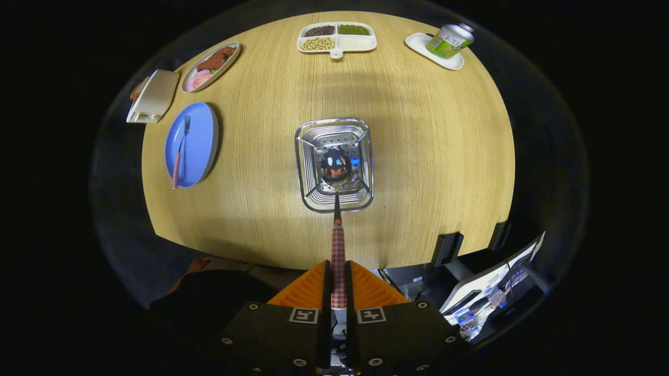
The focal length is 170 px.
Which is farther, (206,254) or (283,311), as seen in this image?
(206,254)

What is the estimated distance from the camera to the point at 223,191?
29.3 centimetres

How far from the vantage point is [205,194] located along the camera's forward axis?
297 millimetres

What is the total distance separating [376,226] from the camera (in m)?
0.291

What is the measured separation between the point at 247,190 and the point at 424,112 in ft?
1.180

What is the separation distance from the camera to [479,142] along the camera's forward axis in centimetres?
24.4

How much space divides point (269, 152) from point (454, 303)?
64.7cm

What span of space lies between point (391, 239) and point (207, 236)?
428 millimetres

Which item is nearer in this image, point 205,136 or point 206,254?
point 205,136

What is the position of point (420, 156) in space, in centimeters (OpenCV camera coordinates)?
(13.9, -7.4, 26.0)

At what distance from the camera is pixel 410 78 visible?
219 millimetres

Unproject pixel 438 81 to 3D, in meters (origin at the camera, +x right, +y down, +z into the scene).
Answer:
(0.194, -0.251, 0.214)

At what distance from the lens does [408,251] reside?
30.0cm

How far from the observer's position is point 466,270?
19.28 inches

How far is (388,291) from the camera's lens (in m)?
0.087

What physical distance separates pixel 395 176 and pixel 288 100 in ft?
0.780

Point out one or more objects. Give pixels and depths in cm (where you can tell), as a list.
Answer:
- blue plate [201,141]: 25.9 cm
- spoon [337,209]
- wire cutlery holder [313,167]
- fork [177,156]
